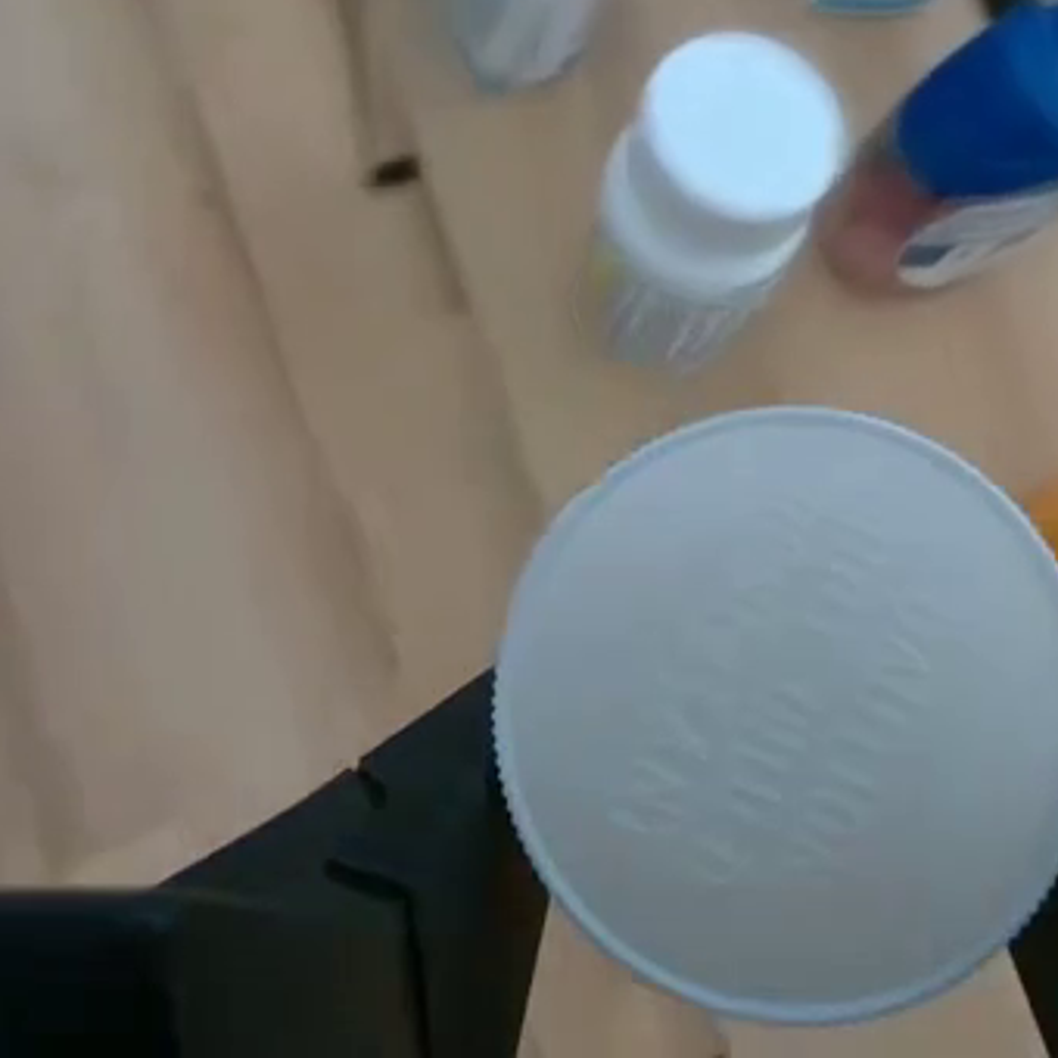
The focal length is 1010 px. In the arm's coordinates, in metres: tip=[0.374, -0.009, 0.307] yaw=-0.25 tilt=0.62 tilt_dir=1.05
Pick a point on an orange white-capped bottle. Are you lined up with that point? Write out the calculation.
Orange white-capped bottle: pixel (798, 711)
Going straight down, the gripper lands at: (769, 675)
Error right in the picture: about -0.008 m, ignoring height (the point only appears right of the landing spot because of the viewpoint)
Error up in the picture: about -0.005 m
Picture right, in the arm's axes = (cos(yaw), sin(yaw)) = (cos(-0.25), sin(-0.25)) = (0.969, -0.247)
Picture up, in the arm's axes = (-sin(yaw), cos(yaw)) = (0.247, 0.969)
Move = error right * picture right + error up * picture up = -0.008 * (0.969, -0.247) + (-0.005) * (0.247, 0.969) = (-0.009, -0.003) m
Goal = tip + move = (0.374, -0.009) + (-0.009, -0.003) = (0.365, -0.012) m
Distance to move = sqrt((-0.009)^2 + (-0.003)^2) = 0.009 m
Lined up (within 0.02 m)? 0.009 < 0.02, so yes
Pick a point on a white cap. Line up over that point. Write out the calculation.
White cap: pixel (589, 869)
Going straight down, the gripper lands at: (769, 675)
Error right in the picture: about -0.023 m
Error up in the picture: about -0.016 m
Picture right, in the arm's axes = (cos(yaw), sin(yaw)) = (cos(-0.25), sin(-0.25)) = (0.969, -0.247)
Picture up, in the arm's axes = (-sin(yaw), cos(yaw)) = (0.247, 0.969)
Move = error right * picture right + error up * picture up = -0.023 * (0.969, -0.247) + (-0.016) * (0.247, 0.969) = (-0.026, -0.010) m
Goal = tip + move = (0.374, -0.009) + (-0.026, -0.010) = (0.348, -0.019) m
Distance to move = sqrt((-0.026)^2 + (-0.010)^2) = 0.028 m
Lined up before the move (within 0.02 m)? 0.028 >= 0.02, so no
